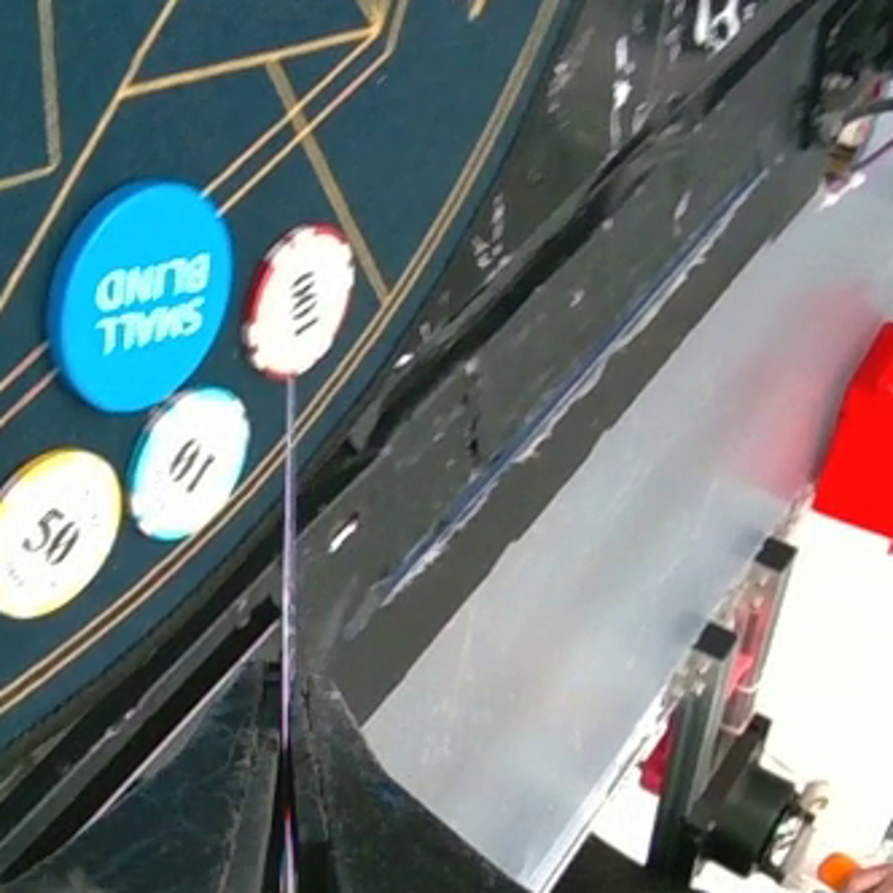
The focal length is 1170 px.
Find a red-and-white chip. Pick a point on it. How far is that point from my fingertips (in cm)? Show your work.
Where the fingertips would meet: at (282, 691), depth: about 14.9 cm
Red-and-white chip: at (302, 291), depth: about 29.8 cm
Ahead = object depth - fingertip depth = 29.8 - 14.9 = 14.9 cm
Right of the fingertips: about 0.3 cm
Down from the fingertips: about -8.4 cm
Distance = sqrt(ahead^2 + right^2 + down^2) = sqrt(14.9^2 + 0.3^2 + (-8.4)^2) = 17.1 cm
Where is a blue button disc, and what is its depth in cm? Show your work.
Location: (143, 278)
Opposite edges: (87, 398), (191, 189)
Apparent size = sqrt((191 - 87)^2 + (398 - 189)^2) = 233 px
Real size: about 5.0 cm
Depth = focal length * real size / apparent size = 1170 * 5.0 / 233 = 25.1 cm
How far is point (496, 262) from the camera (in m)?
0.392
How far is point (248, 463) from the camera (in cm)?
31.5
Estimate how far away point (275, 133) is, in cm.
26.8
